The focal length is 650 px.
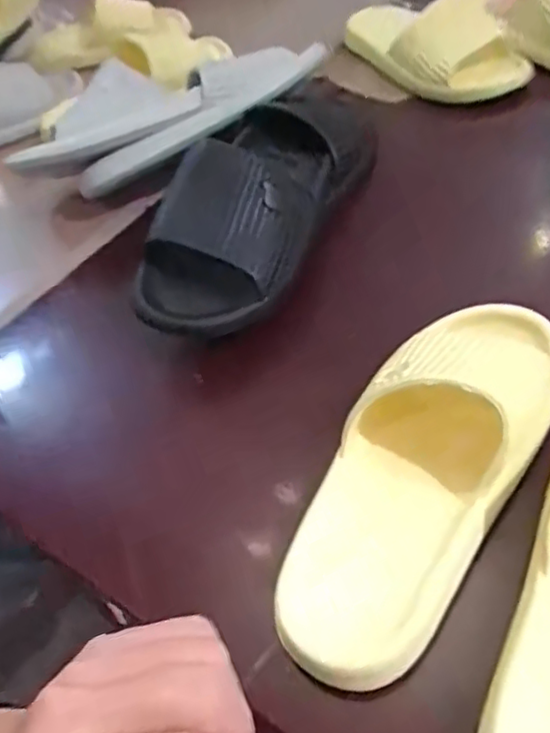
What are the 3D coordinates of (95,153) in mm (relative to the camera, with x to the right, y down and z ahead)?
(-164, -194, 602)

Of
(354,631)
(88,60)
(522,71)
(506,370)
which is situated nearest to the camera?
(354,631)

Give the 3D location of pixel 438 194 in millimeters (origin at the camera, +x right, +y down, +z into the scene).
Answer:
(166, -174, 668)

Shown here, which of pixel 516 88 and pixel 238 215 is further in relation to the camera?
pixel 516 88

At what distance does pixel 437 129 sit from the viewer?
68.0 centimetres

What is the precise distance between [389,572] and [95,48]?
807 mm

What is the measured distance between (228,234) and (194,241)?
27mm

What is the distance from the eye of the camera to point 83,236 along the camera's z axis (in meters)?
0.649

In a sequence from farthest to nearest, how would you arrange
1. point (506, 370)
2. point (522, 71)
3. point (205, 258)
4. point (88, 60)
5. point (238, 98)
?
point (88, 60), point (522, 71), point (238, 98), point (205, 258), point (506, 370)

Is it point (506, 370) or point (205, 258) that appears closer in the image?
point (506, 370)

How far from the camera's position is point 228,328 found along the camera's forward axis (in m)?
0.478

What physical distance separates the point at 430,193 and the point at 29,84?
1.764 feet

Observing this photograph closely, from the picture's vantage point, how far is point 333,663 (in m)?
0.318

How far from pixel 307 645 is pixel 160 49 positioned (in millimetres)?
769

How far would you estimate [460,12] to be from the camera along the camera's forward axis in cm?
70.1

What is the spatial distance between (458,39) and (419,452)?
51.7cm

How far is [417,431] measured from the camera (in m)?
0.419

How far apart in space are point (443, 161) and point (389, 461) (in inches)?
15.88

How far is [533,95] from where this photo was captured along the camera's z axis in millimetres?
699

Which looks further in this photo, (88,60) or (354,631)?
(88,60)

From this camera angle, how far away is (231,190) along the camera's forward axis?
494 mm

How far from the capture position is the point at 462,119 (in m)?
0.690

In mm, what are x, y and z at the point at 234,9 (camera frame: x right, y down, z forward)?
(-64, -565, 1056)
